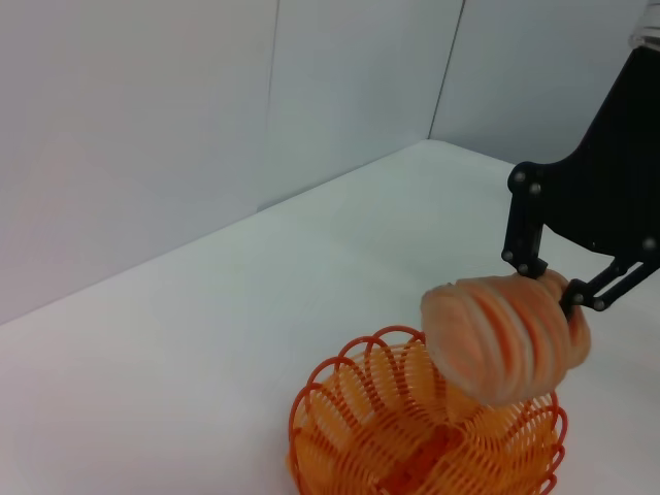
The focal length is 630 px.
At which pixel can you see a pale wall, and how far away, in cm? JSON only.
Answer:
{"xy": [207, 124], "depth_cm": 50.6}

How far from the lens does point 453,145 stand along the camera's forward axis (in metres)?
0.891

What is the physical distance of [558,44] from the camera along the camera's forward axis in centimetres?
77.4

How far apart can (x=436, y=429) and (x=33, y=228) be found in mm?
285

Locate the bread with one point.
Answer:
(505, 334)

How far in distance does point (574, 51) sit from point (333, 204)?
36.8cm

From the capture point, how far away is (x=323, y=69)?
0.610 m

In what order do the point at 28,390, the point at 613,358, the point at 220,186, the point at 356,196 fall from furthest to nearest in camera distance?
1. the point at 356,196
2. the point at 220,186
3. the point at 613,358
4. the point at 28,390

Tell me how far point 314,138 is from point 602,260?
0.315m

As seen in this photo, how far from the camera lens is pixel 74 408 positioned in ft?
1.197

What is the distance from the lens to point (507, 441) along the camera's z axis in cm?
36.4

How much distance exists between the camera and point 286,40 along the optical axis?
54.6 cm

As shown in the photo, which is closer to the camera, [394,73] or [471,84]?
[394,73]

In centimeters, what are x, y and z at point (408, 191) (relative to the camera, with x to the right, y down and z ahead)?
(9.9, -6.9, 72.4)

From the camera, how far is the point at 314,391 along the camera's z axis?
0.336m

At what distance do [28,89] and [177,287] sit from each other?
180mm

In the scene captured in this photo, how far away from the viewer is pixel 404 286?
538 millimetres

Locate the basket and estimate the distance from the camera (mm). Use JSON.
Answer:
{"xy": [413, 454], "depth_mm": 355}

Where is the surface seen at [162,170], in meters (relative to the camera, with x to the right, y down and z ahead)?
(-0.124, -0.062, 0.485)

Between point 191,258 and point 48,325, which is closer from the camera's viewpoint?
point 48,325
